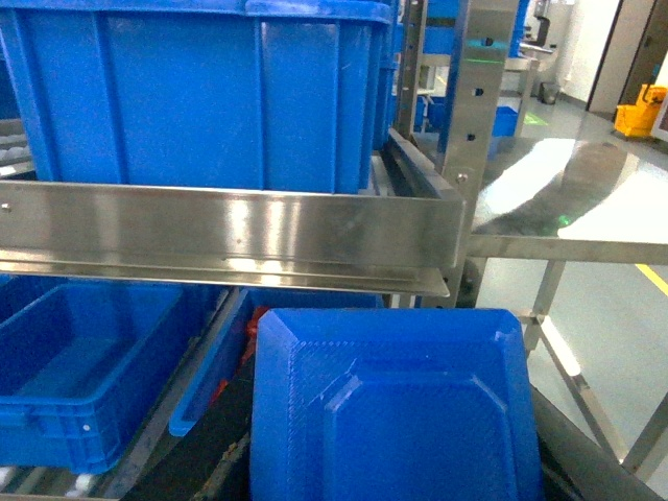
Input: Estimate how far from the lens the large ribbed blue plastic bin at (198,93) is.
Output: about 36.1 centimetres
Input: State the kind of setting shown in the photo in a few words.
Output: An industrial workspace or warehouse
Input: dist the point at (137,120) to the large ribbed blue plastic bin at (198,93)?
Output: about 6.3 centimetres
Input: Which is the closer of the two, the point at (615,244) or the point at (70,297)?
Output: the point at (615,244)
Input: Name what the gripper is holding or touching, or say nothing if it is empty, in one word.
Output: Nothing
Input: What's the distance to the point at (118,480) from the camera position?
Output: about 70.9 centimetres
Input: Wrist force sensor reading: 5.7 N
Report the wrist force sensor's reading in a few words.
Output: 5.7 N
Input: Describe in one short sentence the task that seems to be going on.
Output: The robot seems to be working at a station for handling items in bins.
